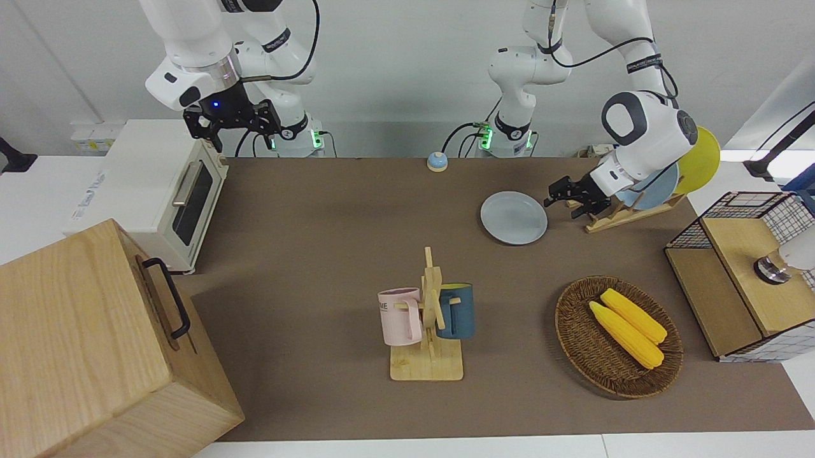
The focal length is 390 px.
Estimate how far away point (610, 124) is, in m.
0.82
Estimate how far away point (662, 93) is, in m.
0.84
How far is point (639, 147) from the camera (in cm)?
78.8
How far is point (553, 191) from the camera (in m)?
0.94
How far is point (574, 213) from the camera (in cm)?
102.6
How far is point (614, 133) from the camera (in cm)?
81.3
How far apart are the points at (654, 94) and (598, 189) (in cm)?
22.1
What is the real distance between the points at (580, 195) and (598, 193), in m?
0.05
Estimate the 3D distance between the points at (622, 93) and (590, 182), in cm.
19.6
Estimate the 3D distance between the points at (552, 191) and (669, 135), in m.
0.27
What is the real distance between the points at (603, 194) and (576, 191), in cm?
6.2
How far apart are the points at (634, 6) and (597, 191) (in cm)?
37.5
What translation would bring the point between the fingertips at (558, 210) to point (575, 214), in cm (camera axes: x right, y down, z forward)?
4.4, 1.2, 0.0
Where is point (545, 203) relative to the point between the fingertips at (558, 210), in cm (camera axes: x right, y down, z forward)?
-4.5, -1.6, -2.9
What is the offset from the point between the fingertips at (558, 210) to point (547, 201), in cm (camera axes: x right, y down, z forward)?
-4.1, -1.9, -3.6
